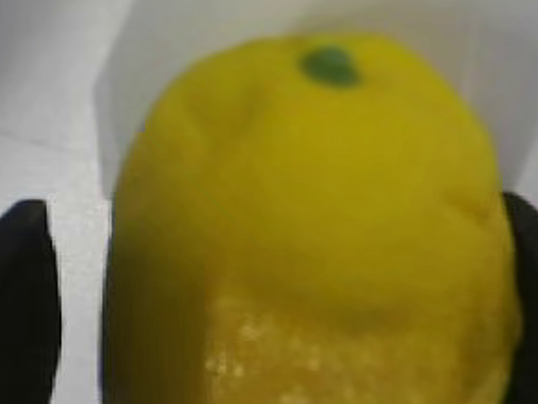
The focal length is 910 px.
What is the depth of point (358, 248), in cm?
9.3
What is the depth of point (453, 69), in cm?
11.7
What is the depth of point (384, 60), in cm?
11.1
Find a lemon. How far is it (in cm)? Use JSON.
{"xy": [311, 315], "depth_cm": 9.2}
